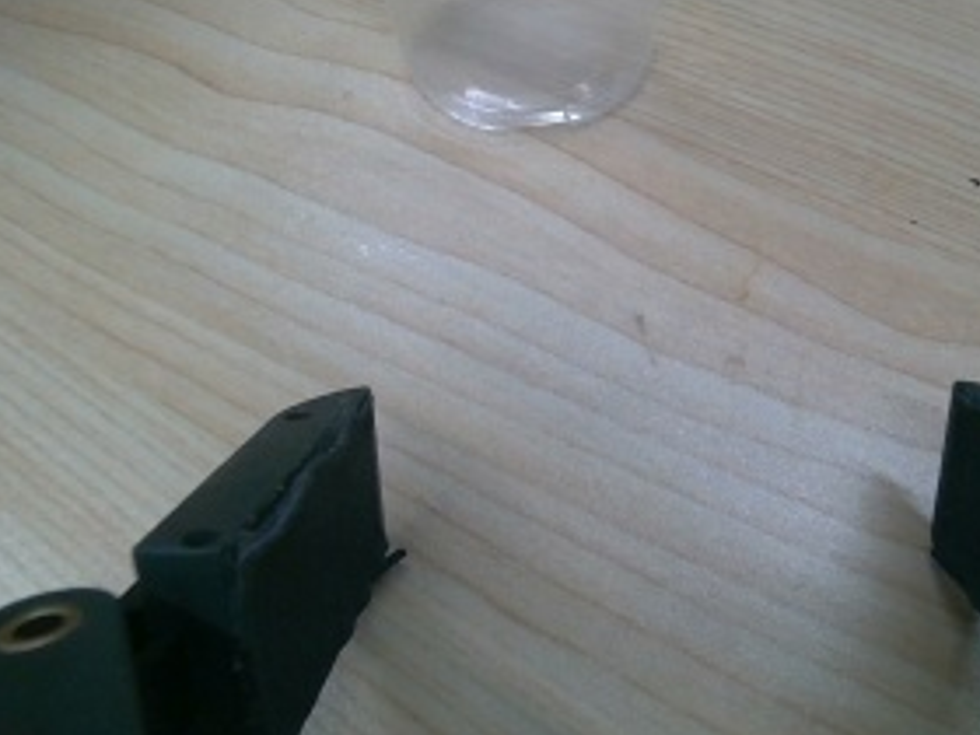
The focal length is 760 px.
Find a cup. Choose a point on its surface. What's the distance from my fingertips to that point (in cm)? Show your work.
Where the fingertips would meet: pixel (653, 418), depth ≈ 11.2 cm
Cup: pixel (526, 26), depth ≈ 15.7 cm
Forward = object depth - fingertip depth = 15.7 - 11.2 = 4.5 cm
Right of the fingertips ≈ -2.3 cm
Down from the fingertips ≈ -7.9 cm
Distance = √(forward² + right² + down²) = √(4.5² + (-2.3)² + (-7.9)²) = 9.4 cm
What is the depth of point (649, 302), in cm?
12.3
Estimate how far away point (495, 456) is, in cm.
10.9
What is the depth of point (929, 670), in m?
0.095
